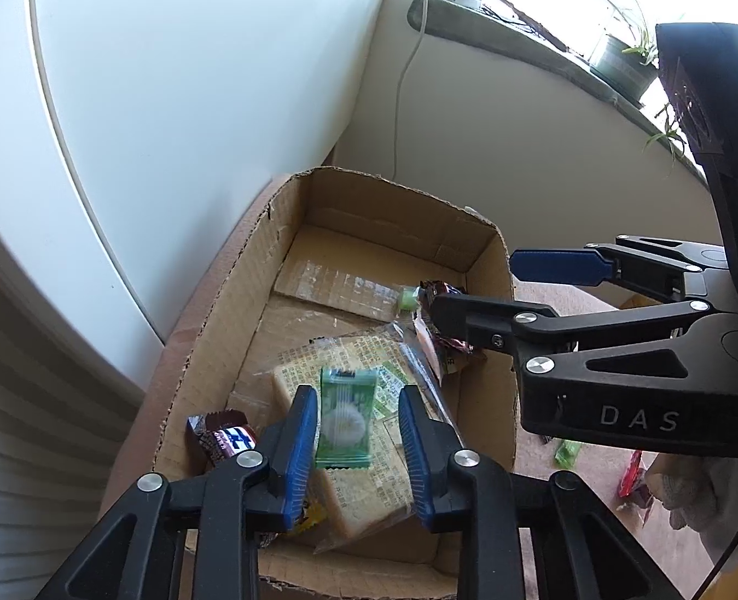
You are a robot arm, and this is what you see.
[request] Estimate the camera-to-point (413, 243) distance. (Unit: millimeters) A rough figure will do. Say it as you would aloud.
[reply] Two hundred eighty-three millimetres
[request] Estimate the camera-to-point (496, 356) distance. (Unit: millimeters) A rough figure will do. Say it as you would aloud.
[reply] Two hundred five millimetres
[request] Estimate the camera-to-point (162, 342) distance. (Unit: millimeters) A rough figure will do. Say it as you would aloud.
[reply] One hundred ninety-five millimetres
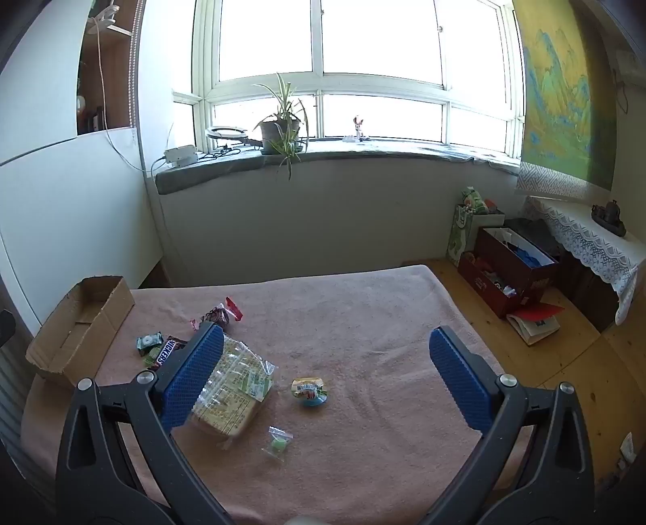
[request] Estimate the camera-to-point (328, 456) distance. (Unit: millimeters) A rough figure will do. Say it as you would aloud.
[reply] One hundred eighty-four millimetres
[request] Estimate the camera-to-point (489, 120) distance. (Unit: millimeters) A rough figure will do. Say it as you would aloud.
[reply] One thousand four hundred two millimetres
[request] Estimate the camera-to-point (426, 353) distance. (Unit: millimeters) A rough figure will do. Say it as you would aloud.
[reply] Two hundred ninety-three millimetres
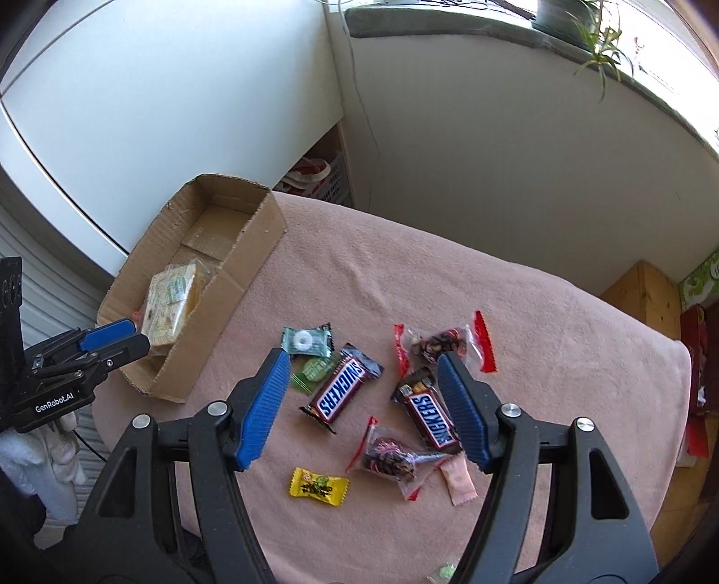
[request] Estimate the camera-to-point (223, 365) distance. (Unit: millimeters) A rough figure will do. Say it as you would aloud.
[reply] Two hundred fifty-four millimetres
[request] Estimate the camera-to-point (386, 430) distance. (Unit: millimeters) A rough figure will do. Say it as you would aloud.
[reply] Two hundred twelve millimetres
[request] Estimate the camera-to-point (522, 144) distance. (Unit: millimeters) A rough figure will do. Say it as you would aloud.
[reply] Four hundred seventy-four millimetres
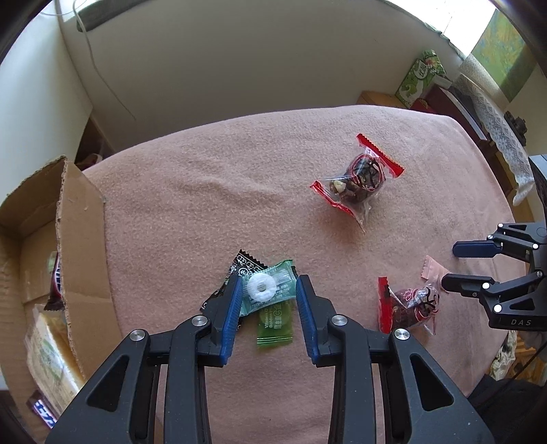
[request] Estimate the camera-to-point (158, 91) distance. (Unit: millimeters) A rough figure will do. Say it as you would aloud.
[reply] Four hundred nineteen millimetres
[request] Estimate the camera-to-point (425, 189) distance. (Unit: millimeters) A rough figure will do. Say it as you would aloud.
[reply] One hundred eighty-six millimetres
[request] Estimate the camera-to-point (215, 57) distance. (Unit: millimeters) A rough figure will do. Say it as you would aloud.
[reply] Three hundred ninety-eight millimetres
